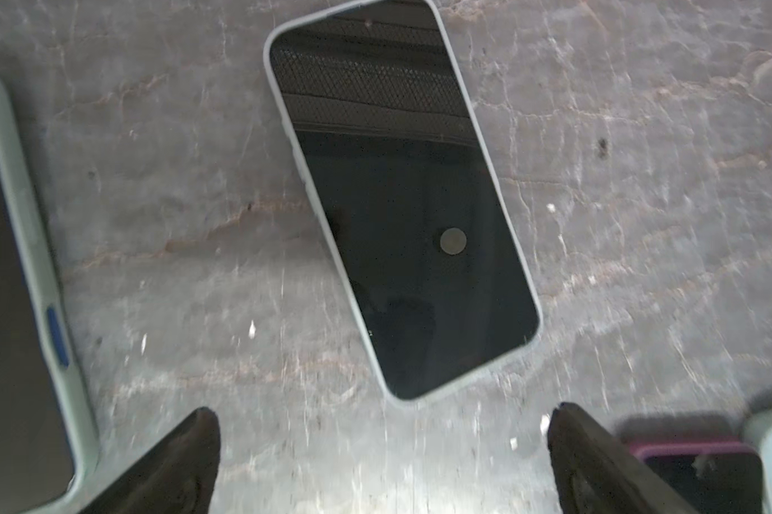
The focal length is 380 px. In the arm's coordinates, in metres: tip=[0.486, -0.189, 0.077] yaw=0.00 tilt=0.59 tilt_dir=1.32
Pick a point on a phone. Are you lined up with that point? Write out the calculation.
Phone: at (362, 69)
Spot straight below the gripper: (357, 366)
Offset right in the image ≈ 0.000 m
Offset up in the image ≈ 0.114 m
Image right, in the arm's axes = (cos(yaw), sin(yaw)) = (cos(0.00), sin(0.00)) = (1.000, 0.000)
Image up, in the arm's axes = (-sin(yaw), cos(yaw)) = (0.000, 1.000)
Move = offset right * image right + offset up * image up = 0.000 * (1.000, 0.000) + 0.114 * (0.000, 1.000) = (0.000, 0.114) m
New position = tip + move = (0.486, -0.189) + (0.000, 0.114) = (0.486, -0.075) m
Distance to move = sqrt(0.000^2 + 0.114^2) = 0.114 m
Lined up (within 0.02 m)? 0.114 >= 0.02, so no
